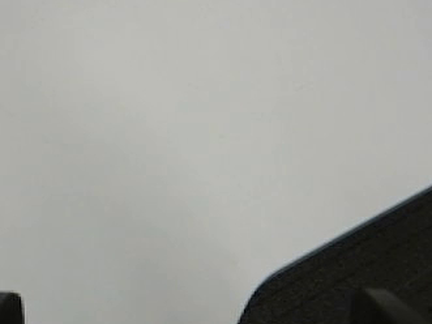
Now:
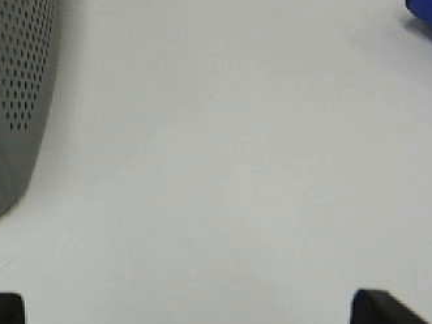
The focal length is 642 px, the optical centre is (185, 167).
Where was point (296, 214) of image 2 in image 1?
[122, 59]
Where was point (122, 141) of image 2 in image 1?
out of view
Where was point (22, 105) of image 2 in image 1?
out of view
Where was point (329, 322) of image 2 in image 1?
[168, 173]
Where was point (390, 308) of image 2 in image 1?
on the gripper
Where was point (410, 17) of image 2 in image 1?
out of view
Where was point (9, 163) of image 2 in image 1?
out of view
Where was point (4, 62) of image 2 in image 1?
out of view
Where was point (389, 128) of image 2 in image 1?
out of view
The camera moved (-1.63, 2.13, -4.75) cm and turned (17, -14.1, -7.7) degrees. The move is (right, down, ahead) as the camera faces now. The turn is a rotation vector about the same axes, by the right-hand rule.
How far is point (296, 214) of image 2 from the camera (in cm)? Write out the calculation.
In image 1: (122, 59)
Lens distortion: small
Without the rotation = (122, 59) rotated by (-17, 14.1, 7.7) degrees = (284, 255)
Parallax in y = 255 − 214 = 41 px
Pixels from centre = 255 − 167 = 88 px
Depth = (focal length × move down − pixels from centre × move ahead) ÷ parallax = (642 × 2.13 − 88 × (-4.75)) ÷ 41 = (1367.46 − (-418)) ÷ 41 = 1785.46 ÷ 41 = 43.5 cm
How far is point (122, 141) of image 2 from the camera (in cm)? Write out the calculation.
In image 1: out of view, so can't triangulate
Depth ≈ 50.3 cm
